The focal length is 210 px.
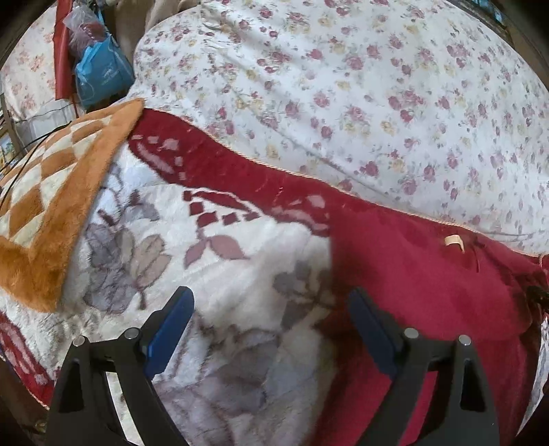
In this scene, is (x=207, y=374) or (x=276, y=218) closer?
(x=207, y=374)

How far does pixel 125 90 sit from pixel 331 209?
2.785ft

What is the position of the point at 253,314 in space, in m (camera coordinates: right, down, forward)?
(-0.016, 0.070, 0.167)

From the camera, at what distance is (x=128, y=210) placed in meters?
0.223

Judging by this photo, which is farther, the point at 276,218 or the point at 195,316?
the point at 276,218

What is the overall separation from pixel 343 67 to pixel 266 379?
458mm

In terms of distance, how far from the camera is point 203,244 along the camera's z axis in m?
0.245

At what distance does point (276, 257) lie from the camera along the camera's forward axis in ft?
0.692

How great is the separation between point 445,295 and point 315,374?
0.492 ft

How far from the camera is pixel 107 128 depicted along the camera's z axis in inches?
9.23

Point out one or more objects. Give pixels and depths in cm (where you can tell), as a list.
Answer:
- dark red fleece garment [412, 274]
- orange checked blanket [45, 206]
- beige neck label [455, 241]
- blue bag [100, 75]
- plush white-and-red blanket [206, 274]: 21.1 cm
- floral bedsheet [343, 86]: 29.4 cm

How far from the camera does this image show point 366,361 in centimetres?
12.4

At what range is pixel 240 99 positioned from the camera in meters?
0.333

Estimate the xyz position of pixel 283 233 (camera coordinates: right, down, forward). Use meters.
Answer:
(0.014, 0.004, 0.240)

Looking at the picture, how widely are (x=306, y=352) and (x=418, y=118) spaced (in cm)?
38.7

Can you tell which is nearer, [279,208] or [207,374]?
[207,374]

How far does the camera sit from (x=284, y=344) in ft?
0.509

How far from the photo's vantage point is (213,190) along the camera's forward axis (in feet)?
1.025
